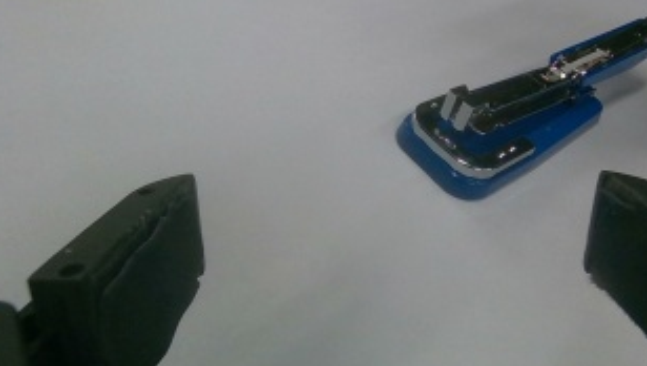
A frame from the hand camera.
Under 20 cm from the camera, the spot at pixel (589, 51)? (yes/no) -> No.
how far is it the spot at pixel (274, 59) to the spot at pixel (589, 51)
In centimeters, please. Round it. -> 19 cm.
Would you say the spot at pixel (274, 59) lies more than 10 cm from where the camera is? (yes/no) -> Yes.
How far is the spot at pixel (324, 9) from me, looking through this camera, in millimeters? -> 319 mm.
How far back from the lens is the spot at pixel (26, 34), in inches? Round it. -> 10 in.
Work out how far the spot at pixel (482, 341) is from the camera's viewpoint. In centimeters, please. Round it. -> 17 cm.
